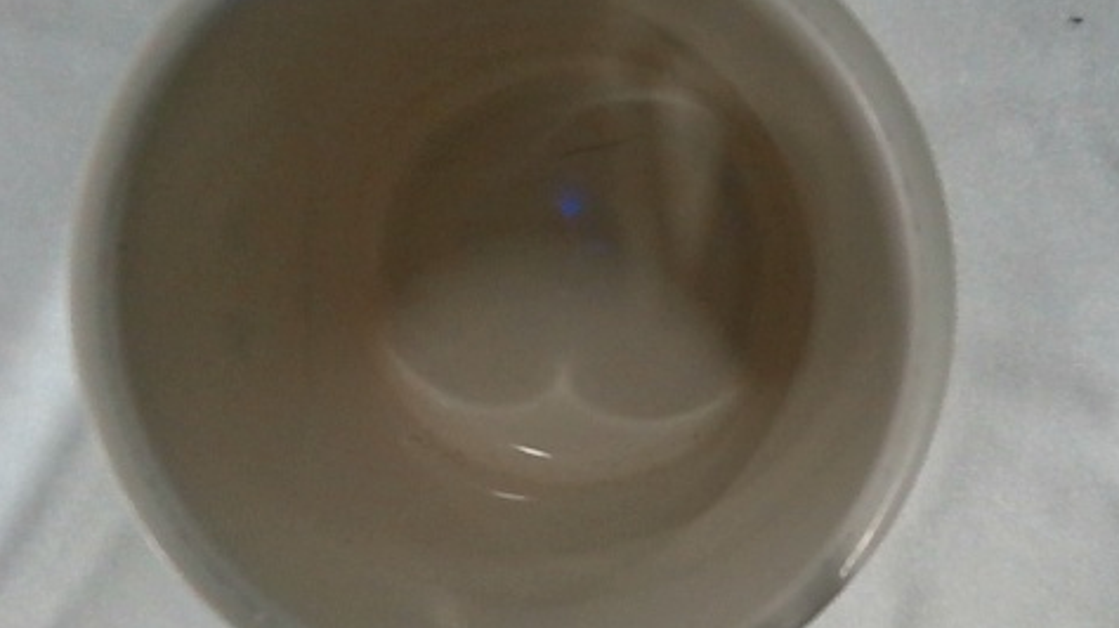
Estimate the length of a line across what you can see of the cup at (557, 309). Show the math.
Physical size ≈ 15.8 cm
Endpoints: (95, 155), (930, 433)
Size in the image = √((930 − 95)² + (433 − 155)²) = 880 px
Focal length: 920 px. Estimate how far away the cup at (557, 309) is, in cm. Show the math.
Distance from the camera = focal length × physical size / size in the image = 920 × 15.8 / 880 = 16.5 cm
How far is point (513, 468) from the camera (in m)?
0.176
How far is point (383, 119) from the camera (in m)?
0.161
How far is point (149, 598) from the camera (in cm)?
22.9
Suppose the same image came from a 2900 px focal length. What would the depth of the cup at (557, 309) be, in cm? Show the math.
Distance from the camera = focal length × physical size / size in the image = 2900 × 15.8 / 880 = 52.1 cm
